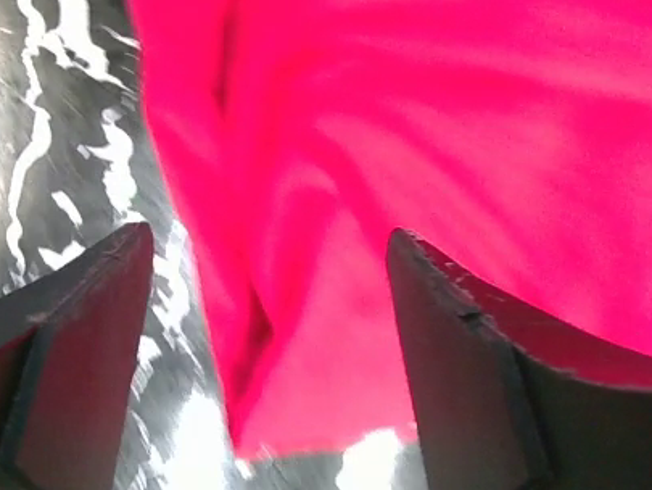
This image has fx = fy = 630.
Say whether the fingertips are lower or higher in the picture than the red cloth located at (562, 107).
lower
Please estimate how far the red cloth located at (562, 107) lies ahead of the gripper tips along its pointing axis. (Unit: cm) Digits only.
6.6
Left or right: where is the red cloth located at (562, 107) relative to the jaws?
right
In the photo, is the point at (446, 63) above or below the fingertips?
above
